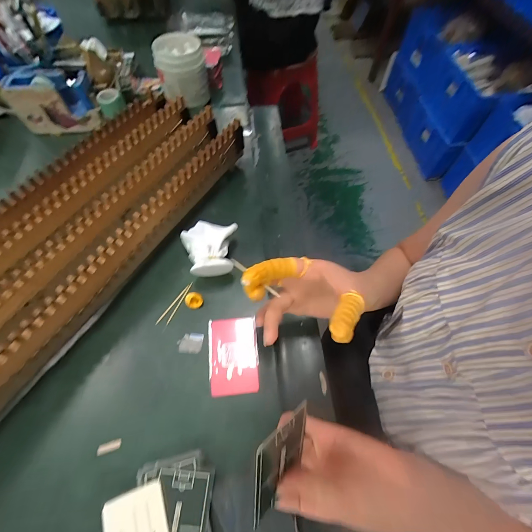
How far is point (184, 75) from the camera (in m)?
0.511
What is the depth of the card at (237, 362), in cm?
32.7
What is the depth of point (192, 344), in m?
0.331
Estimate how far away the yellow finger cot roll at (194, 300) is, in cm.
35.1
